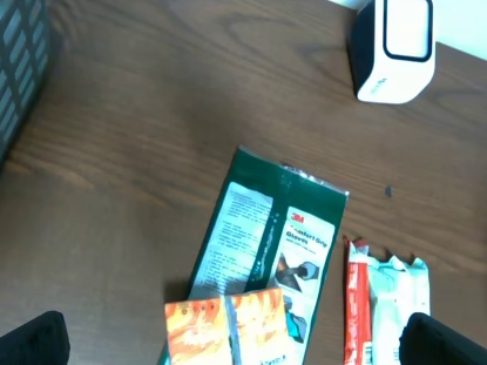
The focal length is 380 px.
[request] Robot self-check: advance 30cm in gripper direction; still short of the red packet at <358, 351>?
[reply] no
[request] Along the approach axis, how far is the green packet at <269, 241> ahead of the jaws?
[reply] 27.4cm
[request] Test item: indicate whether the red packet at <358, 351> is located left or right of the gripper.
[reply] right
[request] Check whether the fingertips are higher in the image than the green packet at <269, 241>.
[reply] no
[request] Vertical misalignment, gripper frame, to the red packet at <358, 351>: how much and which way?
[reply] down by 24.5cm
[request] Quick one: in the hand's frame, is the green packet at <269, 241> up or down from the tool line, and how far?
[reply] down by 14.6cm
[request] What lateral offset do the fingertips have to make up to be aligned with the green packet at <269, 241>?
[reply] right by 3.9cm
